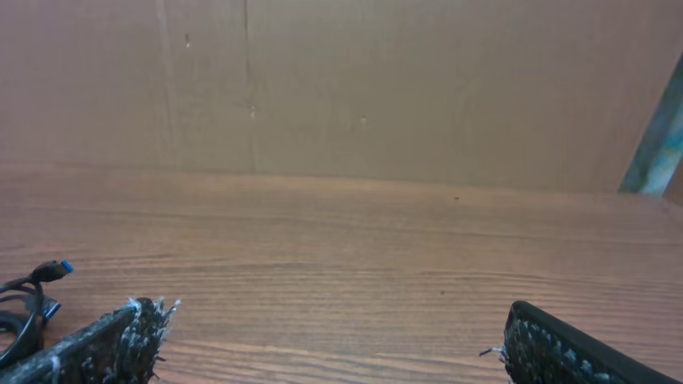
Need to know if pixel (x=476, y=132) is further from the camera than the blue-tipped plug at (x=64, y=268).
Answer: Yes.
